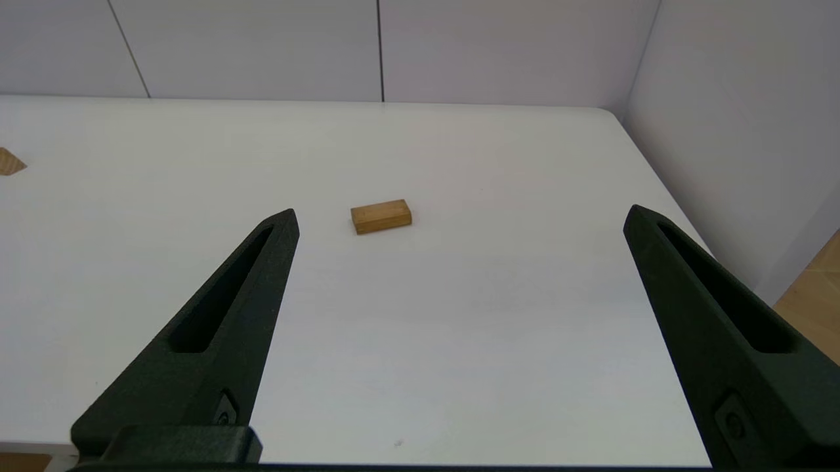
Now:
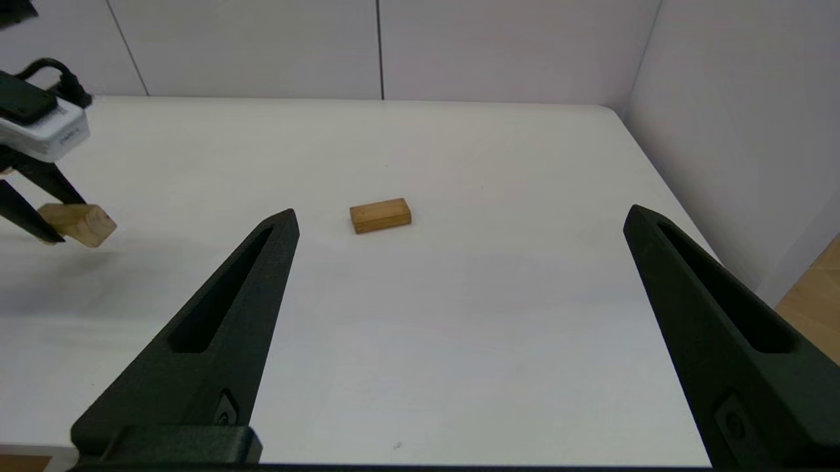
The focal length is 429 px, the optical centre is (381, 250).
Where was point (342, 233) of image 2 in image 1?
[343, 234]
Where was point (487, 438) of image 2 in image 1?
[487, 437]
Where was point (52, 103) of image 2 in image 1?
moved
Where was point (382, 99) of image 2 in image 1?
[382, 102]
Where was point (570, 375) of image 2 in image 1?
[569, 375]
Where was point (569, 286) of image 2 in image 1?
[568, 287]
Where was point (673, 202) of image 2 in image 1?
[672, 205]
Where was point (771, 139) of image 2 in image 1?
[768, 142]
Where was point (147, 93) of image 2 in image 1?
[148, 95]
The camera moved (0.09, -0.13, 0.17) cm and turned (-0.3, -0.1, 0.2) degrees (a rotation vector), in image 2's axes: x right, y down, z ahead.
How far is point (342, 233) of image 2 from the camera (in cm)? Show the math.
Match in image 1: (343, 234)
Lens distortion: small
Without the rotation = (343, 234) rotated by (0.3, 0.1, -0.2) degrees = (344, 232)
Disparity in x = 344 - 342 = 2 px, too small to triangulate
Depth ≈ 44.9 cm
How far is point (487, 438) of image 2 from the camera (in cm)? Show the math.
Match in image 1: (487, 437)
Lens distortion: small
Without the rotation = (487, 437) rotated by (0.3, 0.1, -0.2) degrees = (488, 434)
Disparity in y = 434 - 438 = -4 px, too small to triangulate
Depth ≈ 28.9 cm
